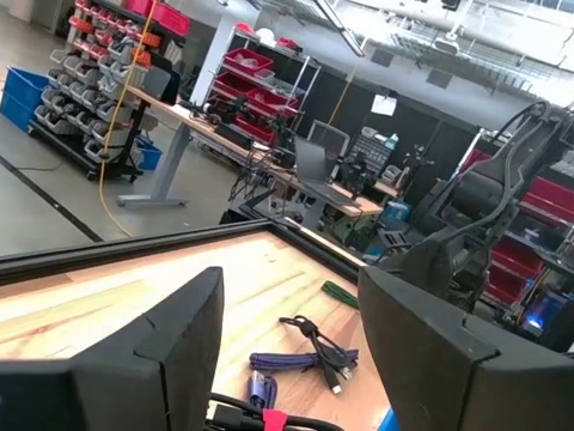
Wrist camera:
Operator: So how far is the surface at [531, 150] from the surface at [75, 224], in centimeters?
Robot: 234.4 cm
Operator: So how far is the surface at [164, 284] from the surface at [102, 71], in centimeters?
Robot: 297.2 cm
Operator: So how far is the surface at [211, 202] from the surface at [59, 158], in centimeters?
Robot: 138.9 cm
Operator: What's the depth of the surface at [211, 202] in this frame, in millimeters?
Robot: 3795 mm
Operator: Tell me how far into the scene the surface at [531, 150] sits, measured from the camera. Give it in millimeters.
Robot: 554 mm
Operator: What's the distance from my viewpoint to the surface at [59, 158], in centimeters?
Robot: 308.2 cm
